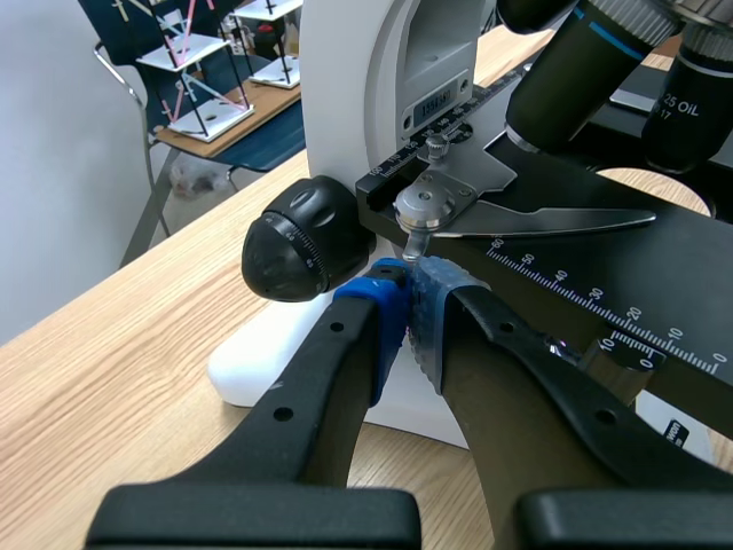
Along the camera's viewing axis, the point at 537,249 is 12.8 cm out.
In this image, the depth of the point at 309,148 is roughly 21.4 cm.
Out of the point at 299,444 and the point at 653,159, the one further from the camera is the point at 653,159.
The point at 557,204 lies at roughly 13.7 cm from the camera.
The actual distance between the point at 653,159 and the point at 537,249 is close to 5.2 cm.
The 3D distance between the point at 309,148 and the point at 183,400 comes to 20.1 cm.
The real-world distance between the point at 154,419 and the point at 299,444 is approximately 28.3 cm.
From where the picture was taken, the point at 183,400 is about 31.0 cm away.
